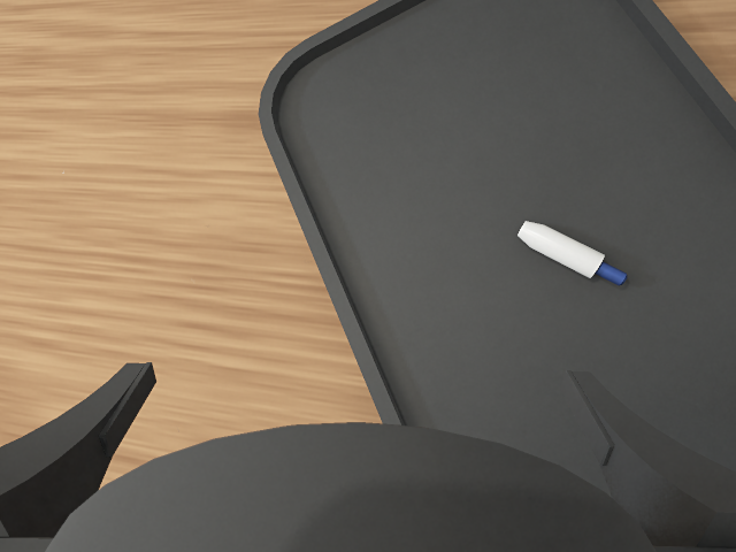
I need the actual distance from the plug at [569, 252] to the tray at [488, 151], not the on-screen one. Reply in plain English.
It's about 0.059 metres.
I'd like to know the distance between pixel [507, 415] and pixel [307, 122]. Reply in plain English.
Roughly 0.163 metres.
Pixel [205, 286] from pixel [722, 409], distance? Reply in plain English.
Around 0.218 metres, point to point.
